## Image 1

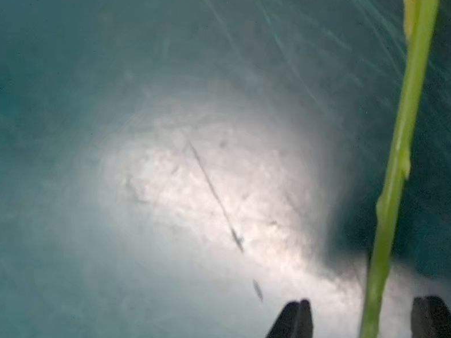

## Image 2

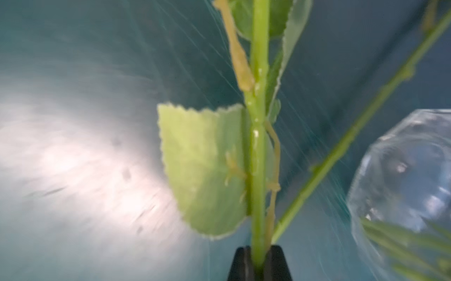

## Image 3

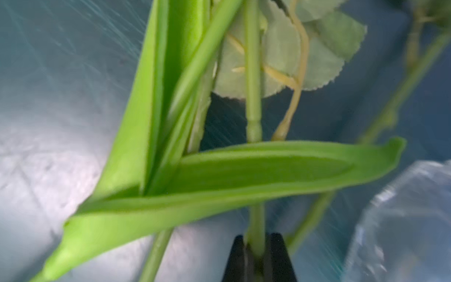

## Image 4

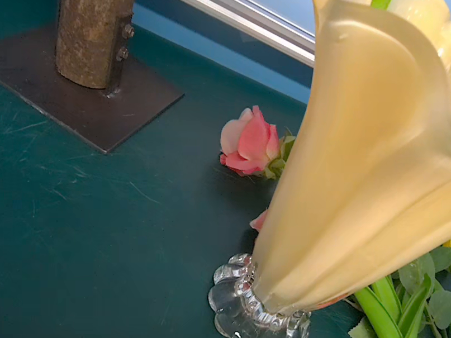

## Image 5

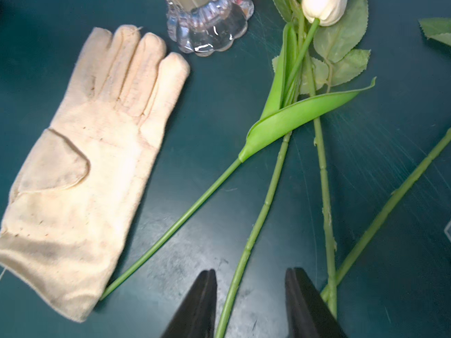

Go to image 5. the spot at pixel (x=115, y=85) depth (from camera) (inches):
9.7
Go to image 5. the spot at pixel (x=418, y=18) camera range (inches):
7.0
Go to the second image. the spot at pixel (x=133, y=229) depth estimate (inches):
5.1
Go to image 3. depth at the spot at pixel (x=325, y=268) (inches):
5.1
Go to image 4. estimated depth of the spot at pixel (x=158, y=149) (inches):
14.5
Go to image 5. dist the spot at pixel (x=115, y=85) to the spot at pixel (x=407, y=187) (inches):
10.9
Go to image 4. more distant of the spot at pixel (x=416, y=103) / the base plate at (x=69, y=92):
base plate at (x=69, y=92)
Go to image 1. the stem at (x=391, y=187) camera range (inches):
3.7
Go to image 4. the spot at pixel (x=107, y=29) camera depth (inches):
13.5
